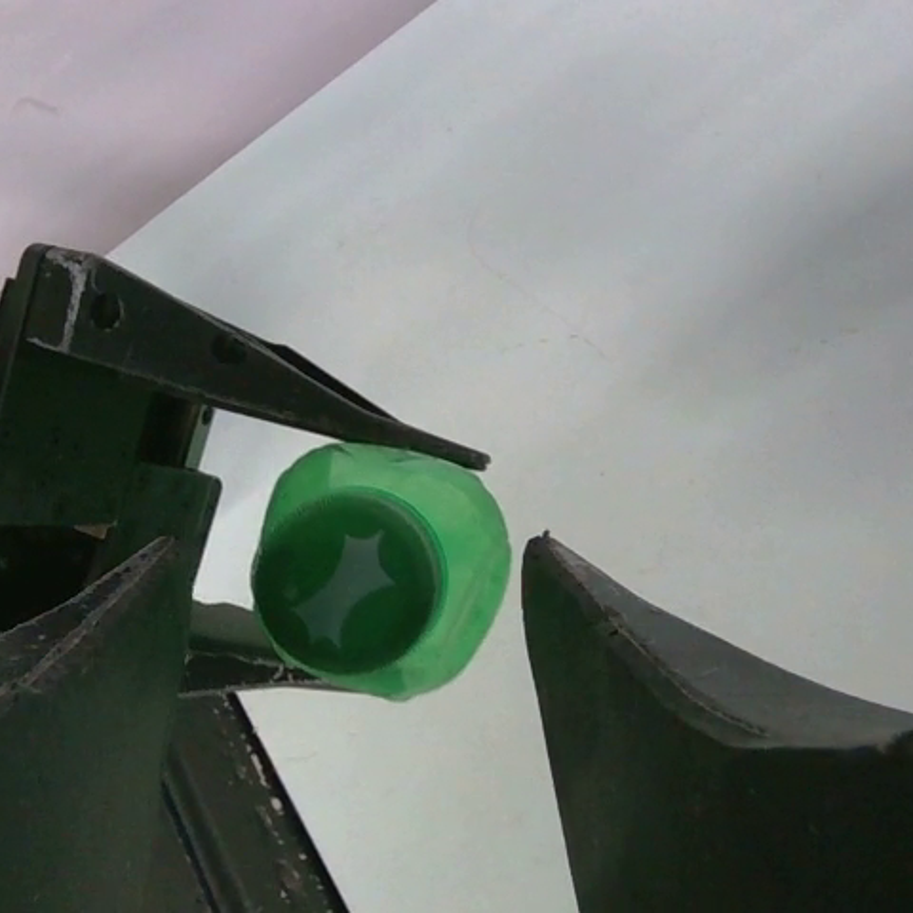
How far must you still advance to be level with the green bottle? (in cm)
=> 0.6 centimetres
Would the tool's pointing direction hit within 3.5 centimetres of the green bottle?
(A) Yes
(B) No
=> A
